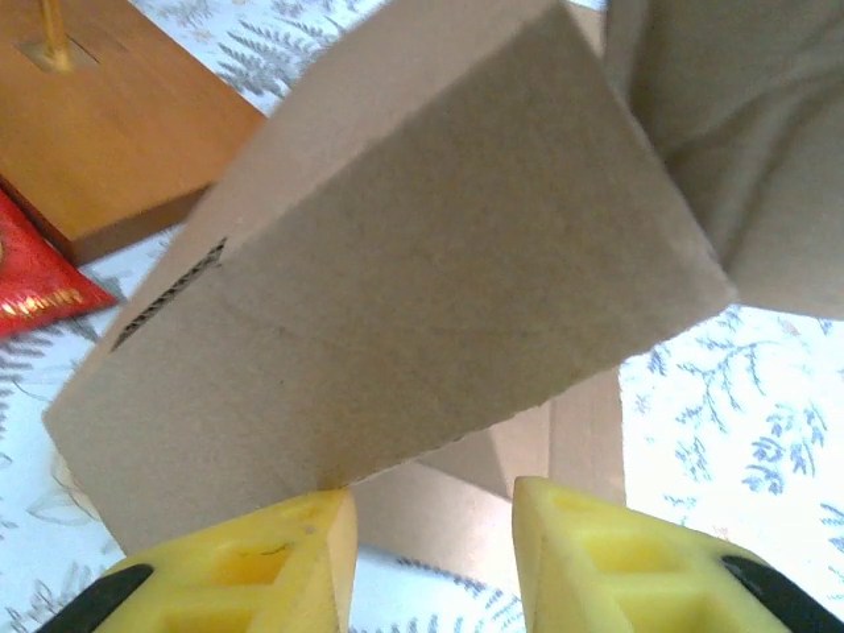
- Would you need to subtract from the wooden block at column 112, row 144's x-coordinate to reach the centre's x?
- No
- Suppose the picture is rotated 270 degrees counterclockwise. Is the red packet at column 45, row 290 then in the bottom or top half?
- Top
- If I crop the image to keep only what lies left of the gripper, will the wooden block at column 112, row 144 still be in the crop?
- Yes
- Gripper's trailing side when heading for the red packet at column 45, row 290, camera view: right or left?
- Right
